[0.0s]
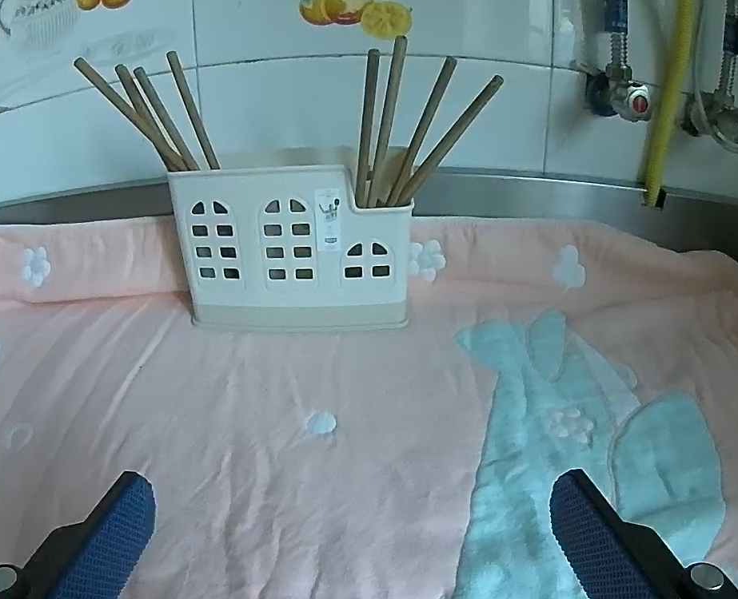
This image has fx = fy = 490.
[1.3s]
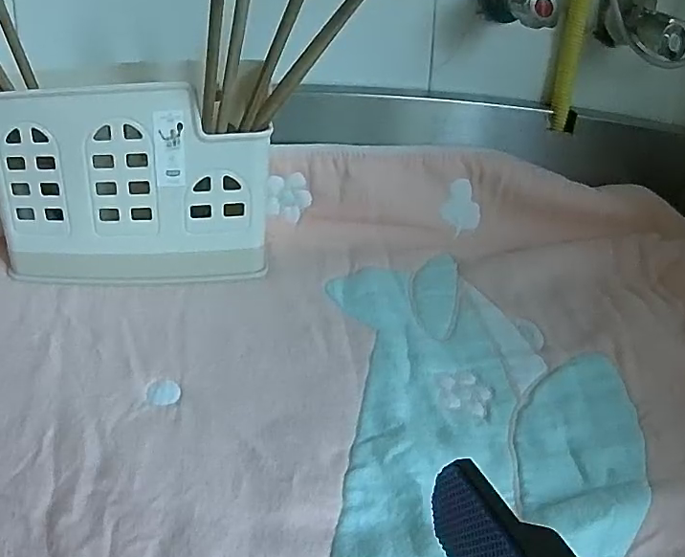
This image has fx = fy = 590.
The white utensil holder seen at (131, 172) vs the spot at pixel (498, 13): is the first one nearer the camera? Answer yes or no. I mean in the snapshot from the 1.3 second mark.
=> yes
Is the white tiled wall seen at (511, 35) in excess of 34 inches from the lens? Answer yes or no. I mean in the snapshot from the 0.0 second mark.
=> no
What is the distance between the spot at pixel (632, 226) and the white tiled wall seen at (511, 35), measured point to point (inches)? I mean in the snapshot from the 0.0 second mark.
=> approx. 8.8 inches
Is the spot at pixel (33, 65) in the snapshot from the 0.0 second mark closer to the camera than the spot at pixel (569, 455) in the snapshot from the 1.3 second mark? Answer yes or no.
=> no
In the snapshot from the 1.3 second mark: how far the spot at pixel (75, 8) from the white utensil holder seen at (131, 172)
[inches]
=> approx. 6.2 inches
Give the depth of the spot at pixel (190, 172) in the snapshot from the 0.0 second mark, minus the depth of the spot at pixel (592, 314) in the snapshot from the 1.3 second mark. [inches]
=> -2.4 inches
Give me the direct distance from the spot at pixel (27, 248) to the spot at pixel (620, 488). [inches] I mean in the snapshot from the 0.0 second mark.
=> approx. 23.3 inches
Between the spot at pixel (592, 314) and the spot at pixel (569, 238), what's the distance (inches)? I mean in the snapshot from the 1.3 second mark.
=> approx. 3.7 inches
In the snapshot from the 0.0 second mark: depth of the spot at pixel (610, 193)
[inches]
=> approx. 17.5 inches
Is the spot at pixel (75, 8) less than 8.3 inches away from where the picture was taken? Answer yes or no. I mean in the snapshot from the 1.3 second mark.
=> no
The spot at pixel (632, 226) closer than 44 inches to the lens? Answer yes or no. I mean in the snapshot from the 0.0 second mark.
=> yes
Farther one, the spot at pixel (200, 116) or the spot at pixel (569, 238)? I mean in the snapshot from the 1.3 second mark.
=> the spot at pixel (569, 238)
